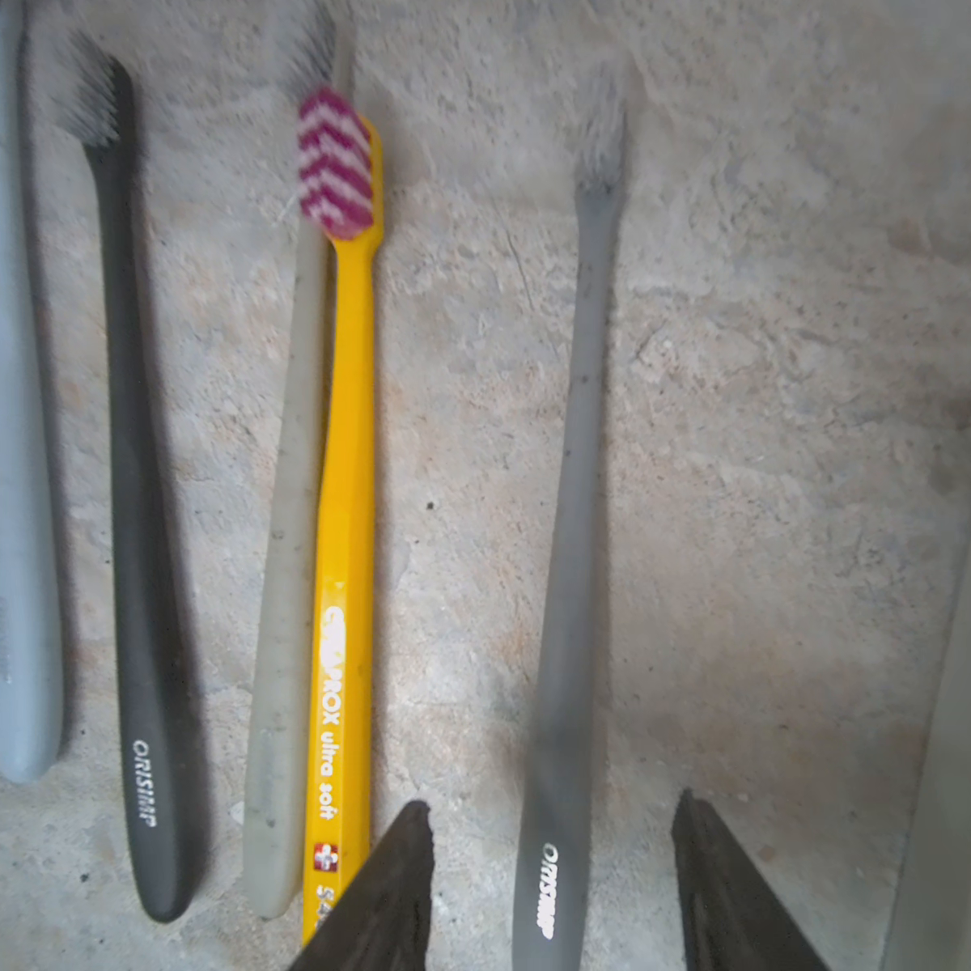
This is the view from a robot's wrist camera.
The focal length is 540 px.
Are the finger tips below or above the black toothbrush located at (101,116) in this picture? below
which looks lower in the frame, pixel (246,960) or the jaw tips pixel (246,960)
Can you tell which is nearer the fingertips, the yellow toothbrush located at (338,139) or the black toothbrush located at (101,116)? yellow toothbrush
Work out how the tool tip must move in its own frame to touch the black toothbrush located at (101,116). 0.103 m left / 0.108 m up / 0.084 m forward
